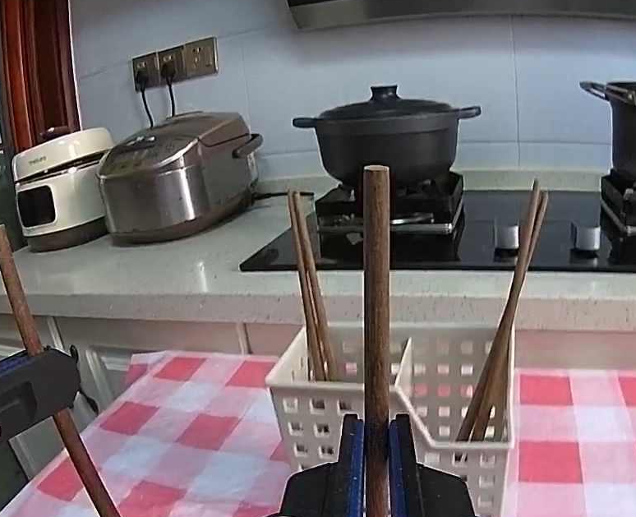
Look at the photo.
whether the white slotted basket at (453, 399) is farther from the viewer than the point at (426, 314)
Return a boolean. False
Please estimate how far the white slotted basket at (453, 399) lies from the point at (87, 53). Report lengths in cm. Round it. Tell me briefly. Just about 139 centimeters.
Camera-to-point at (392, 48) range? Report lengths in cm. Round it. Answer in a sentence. The point at (392, 48) sits about 102 centimeters away.
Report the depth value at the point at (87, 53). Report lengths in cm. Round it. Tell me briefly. Roughly 127 centimeters from the viewpoint.
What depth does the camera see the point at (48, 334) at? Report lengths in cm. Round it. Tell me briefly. About 80 centimeters from the camera.
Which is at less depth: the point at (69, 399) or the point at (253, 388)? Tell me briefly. the point at (69, 399)
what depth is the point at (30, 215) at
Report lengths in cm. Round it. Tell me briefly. Depth: 99 centimeters.
